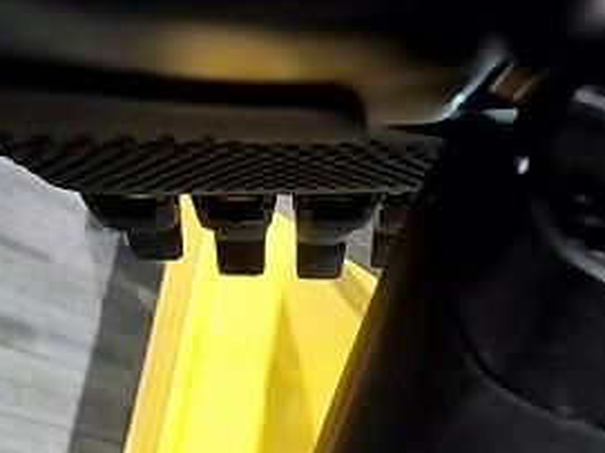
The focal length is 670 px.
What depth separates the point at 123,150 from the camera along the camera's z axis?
8.2 cm

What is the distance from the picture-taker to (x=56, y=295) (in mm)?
667

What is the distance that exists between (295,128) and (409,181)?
1.03 inches

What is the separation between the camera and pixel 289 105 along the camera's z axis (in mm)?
66

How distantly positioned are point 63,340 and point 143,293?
0.107 meters

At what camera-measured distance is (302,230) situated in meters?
0.165

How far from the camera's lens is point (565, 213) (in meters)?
0.066

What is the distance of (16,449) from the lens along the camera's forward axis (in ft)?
1.991

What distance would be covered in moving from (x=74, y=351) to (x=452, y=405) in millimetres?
653

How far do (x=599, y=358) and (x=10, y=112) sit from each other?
62 millimetres

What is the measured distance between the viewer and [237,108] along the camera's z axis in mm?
67

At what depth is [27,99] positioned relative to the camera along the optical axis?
65 millimetres

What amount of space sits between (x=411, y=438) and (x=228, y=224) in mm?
103

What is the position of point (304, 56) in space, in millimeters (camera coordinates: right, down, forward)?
(0, -14, 61)

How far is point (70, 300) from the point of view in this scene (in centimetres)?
67.7

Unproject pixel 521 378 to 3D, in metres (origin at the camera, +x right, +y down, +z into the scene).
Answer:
(0.022, 0.016, 0.068)

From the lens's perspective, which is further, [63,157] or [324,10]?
[63,157]

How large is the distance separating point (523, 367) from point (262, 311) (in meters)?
0.526

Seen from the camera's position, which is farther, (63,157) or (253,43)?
(63,157)

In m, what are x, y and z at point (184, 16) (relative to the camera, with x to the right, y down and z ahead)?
(-0.010, -0.017, 0.058)
